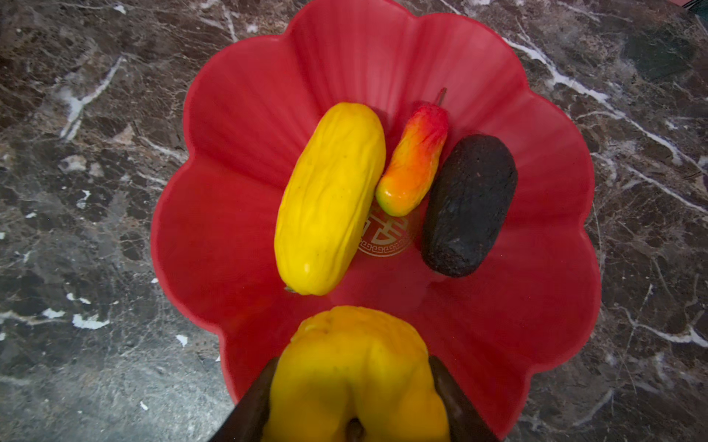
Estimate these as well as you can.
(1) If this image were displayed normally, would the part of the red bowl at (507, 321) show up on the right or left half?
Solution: right
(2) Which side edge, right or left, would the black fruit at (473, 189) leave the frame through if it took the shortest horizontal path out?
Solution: right
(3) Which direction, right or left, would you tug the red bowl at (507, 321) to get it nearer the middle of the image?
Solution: left
